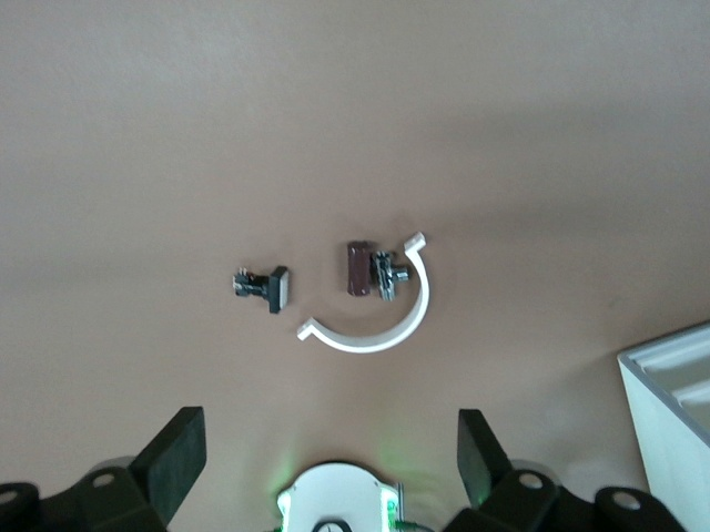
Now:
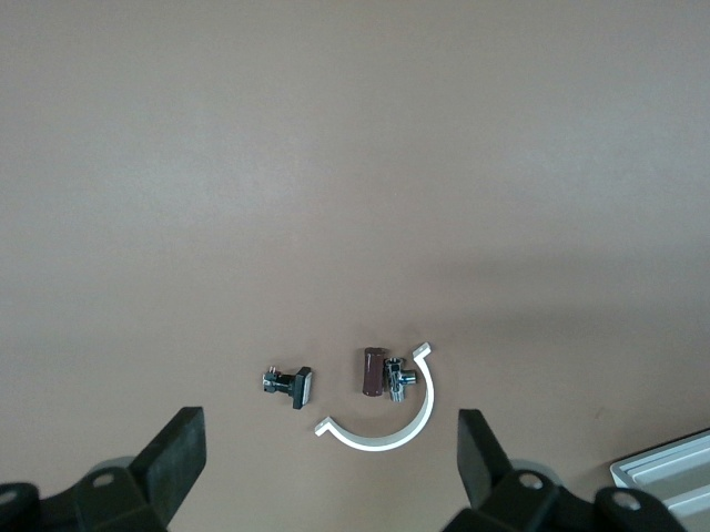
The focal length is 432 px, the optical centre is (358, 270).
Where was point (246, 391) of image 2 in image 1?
[216, 296]
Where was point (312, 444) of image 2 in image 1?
[295, 349]
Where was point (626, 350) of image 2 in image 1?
[654, 232]
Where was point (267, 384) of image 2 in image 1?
[239, 287]
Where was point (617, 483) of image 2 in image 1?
[624, 372]
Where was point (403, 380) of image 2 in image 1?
[393, 277]
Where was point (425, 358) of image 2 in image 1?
[419, 251]
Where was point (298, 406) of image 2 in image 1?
[276, 310]
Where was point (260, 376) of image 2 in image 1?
[229, 279]
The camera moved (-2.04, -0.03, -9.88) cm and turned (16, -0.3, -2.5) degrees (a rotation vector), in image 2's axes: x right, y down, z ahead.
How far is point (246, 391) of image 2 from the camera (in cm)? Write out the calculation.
Same point in image 1: (216, 296)
Lens distortion: small
Without the rotation = (216, 296) rotated by (-16, 0.3, 2.5) degrees = (207, 416)
Parallax in x = 207 - 246 = -39 px
Pixels from centre = 207 - 358 = -151 px
Depth = (focal length · move right - pixels from centre · move ahead) / parallax = (432 · (-2.04) - (-151) · (-9.88)) / (-39) = (-881.28 - 1491.88) / (-39) = -2373.16 / (-39) = 60.9 cm
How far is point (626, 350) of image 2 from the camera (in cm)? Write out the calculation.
Same point in image 1: (654, 232)
Lens distortion: small
Without the rotation = (654, 232) rotated by (-16, 0.3, 2.5) degrees = (662, 367)
Parallax in x = 662 - 626 = 36 px
Pixels from centre = 662 - 358 = 304 px
Depth = (focal length · move right - pixels from centre · move ahead) / parallax = (432 · (-2.04) - 304 · (-9.88)) / 36 = (-881.28 - (-3003.52)) / 36 = 2122.24 / 36 = 59.0 cm
